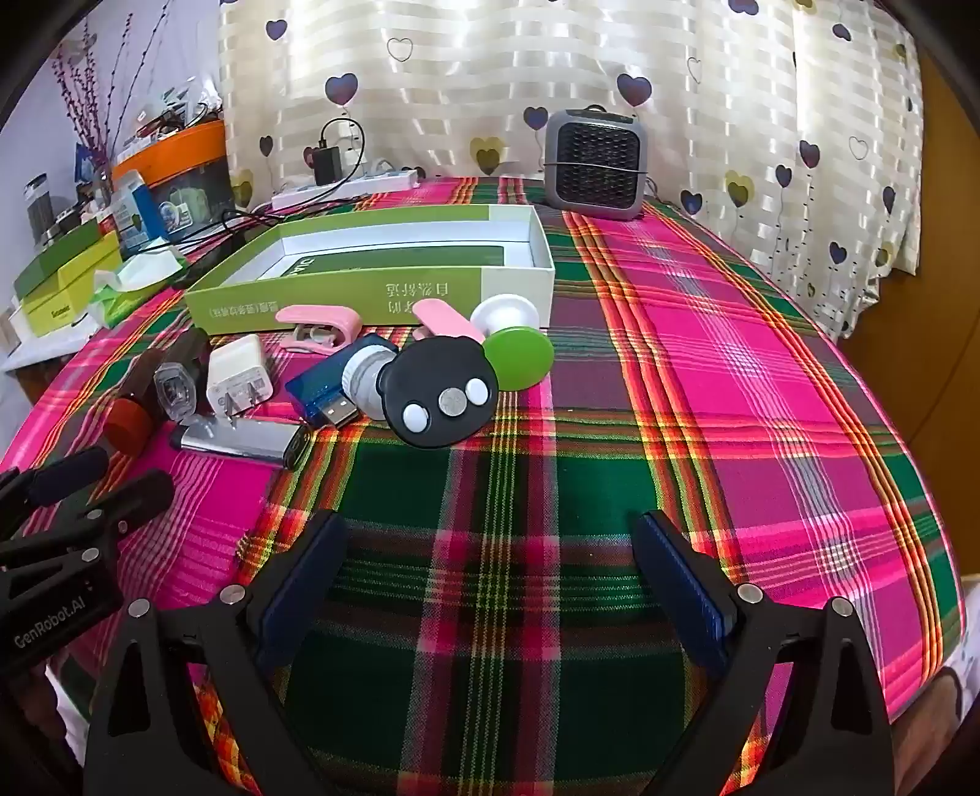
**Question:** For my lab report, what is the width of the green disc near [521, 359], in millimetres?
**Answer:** 24 millimetres.

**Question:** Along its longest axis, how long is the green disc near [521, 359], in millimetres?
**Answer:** 44 millimetres.

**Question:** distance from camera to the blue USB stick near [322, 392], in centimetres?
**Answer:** 14.4 centimetres.

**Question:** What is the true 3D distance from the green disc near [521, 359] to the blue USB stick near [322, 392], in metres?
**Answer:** 0.083 metres.

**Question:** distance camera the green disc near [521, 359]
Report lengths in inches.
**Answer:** 6.0 inches.

